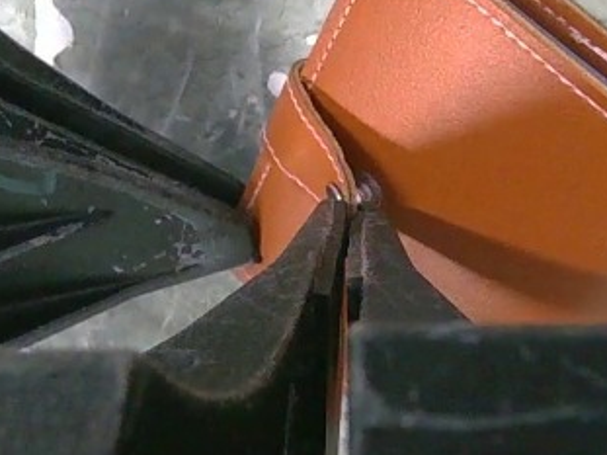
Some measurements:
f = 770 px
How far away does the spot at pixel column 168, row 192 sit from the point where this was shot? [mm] Approx. 173 mm
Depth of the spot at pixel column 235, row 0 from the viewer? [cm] Approx. 18 cm
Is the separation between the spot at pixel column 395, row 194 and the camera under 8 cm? No
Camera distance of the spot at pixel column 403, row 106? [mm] Approx. 139 mm
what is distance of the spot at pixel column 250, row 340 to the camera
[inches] Approx. 3 in
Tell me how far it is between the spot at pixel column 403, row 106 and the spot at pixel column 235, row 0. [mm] Approx. 61 mm
